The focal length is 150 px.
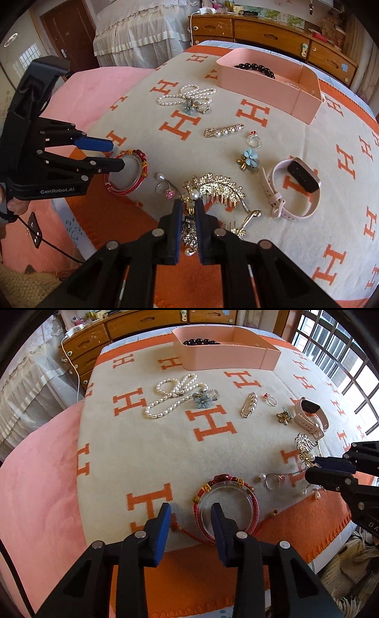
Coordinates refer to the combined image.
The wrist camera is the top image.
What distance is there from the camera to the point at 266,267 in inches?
1.78

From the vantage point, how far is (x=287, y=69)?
0.740 ft

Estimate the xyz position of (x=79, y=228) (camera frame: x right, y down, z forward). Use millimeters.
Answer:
(-147, 97, 139)

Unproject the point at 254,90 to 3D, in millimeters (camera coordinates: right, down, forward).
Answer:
(101, -100, 201)

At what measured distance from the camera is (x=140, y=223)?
13.9cm

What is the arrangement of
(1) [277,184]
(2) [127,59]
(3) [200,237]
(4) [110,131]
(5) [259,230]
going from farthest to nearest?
(2) [127,59]
(4) [110,131]
(1) [277,184]
(5) [259,230]
(3) [200,237]

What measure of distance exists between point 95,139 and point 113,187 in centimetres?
6.8

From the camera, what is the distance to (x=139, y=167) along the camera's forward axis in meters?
0.177

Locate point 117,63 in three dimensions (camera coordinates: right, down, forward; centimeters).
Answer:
(-84.1, -108.6, 136.8)

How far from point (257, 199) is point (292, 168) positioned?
53 mm

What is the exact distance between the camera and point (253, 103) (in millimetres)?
208

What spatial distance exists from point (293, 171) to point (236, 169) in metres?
0.066

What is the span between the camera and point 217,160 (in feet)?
0.543

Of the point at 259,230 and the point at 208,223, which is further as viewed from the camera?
the point at 259,230

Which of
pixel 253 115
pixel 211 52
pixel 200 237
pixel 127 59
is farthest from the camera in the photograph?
pixel 127 59

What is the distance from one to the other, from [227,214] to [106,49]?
210.5cm

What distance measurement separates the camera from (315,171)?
0.442ft

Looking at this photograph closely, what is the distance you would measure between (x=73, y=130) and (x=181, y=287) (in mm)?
220

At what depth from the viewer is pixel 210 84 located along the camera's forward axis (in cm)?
25.0

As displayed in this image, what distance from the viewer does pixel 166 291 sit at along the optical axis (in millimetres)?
96

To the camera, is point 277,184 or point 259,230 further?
point 277,184

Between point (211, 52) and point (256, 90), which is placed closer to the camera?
point (256, 90)
